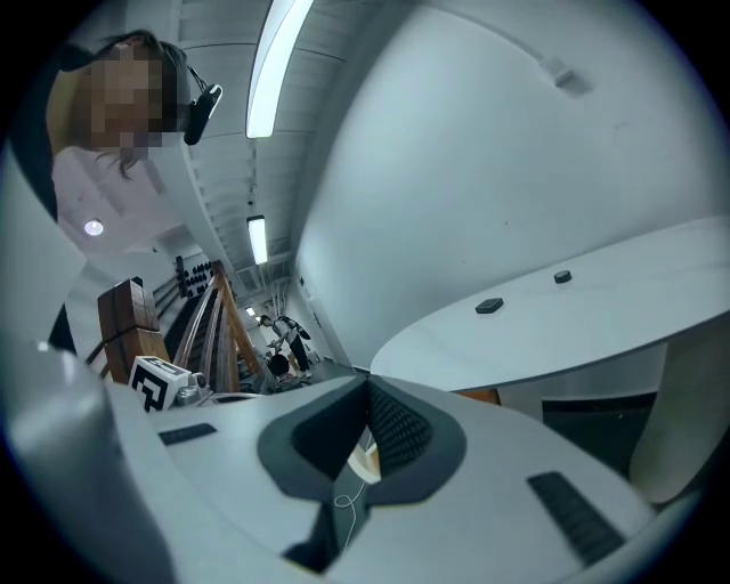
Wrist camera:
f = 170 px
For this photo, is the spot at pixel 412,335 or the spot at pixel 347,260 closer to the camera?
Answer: the spot at pixel 412,335
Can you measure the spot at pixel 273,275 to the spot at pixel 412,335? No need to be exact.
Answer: 4.1 metres
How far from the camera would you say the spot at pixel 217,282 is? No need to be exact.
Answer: 2.0 metres
